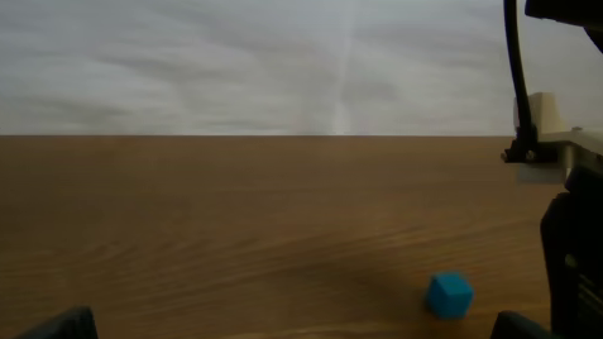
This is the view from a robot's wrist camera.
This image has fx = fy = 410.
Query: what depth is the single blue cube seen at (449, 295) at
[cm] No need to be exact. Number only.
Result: 34
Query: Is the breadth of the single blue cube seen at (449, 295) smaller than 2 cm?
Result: no
